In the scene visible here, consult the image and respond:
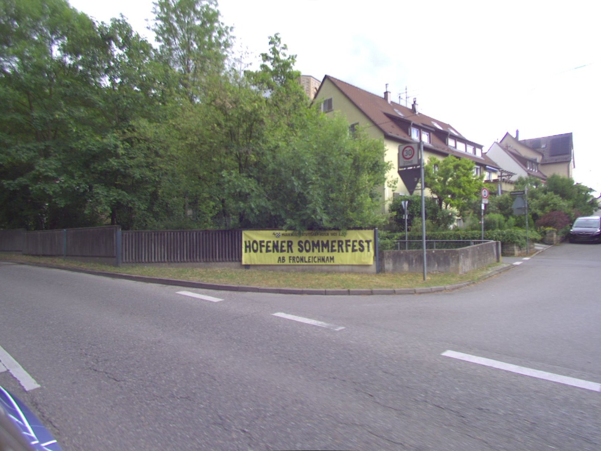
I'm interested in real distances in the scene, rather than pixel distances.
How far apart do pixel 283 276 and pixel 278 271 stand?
4.94ft

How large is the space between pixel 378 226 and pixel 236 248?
4354 millimetres

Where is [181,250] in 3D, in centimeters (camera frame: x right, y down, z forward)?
(-362, 76, 1164)

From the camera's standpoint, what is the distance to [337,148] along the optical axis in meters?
11.4

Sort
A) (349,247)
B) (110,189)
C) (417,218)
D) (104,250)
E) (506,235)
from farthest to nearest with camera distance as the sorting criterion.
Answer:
(417,218)
(506,235)
(110,189)
(104,250)
(349,247)

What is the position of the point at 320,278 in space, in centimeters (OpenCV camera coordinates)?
(53, 133, 966)

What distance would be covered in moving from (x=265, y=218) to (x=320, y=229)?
6.09ft

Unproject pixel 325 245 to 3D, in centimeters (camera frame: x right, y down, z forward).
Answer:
(75, 57, 1119)

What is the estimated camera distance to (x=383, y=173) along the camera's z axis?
15.2 m

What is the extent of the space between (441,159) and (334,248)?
80.8ft

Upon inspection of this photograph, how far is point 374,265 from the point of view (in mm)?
11044

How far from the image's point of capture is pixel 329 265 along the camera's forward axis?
36.6 feet

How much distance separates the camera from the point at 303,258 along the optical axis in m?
11.3

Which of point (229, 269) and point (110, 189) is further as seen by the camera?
point (110, 189)

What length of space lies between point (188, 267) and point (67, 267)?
4.43 meters

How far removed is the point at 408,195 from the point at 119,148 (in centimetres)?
2061

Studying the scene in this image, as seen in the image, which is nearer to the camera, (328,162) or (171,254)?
(171,254)

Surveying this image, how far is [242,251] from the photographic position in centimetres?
1140

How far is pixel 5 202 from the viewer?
21.3 m

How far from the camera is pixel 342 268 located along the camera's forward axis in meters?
11.2

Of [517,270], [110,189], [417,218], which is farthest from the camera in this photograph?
[417,218]

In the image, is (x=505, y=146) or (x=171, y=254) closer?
(x=171, y=254)

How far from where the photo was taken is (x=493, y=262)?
1481cm
